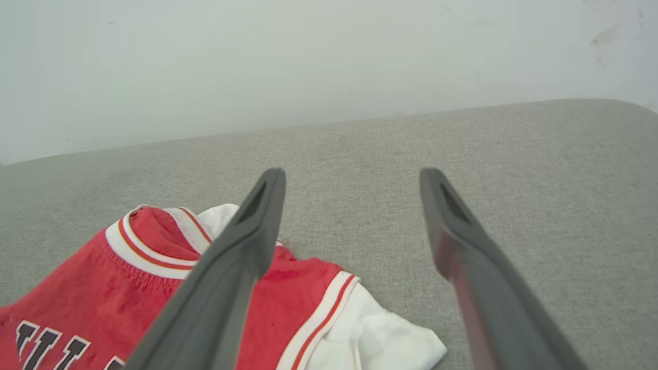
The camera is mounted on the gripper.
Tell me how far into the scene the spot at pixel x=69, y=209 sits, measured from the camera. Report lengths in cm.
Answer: Maybe 41.4 centimeters.
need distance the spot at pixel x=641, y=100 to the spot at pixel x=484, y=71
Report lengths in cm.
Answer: Just about 30.1 centimeters.
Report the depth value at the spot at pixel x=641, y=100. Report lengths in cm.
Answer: Depth: 55.8 centimeters.
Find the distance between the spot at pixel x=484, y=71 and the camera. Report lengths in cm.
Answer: The spot at pixel x=484, y=71 sits about 57.0 centimeters away.
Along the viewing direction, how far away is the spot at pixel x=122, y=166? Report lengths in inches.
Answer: About 19.1 inches from the camera.
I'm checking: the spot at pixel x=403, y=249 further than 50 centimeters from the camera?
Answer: No.
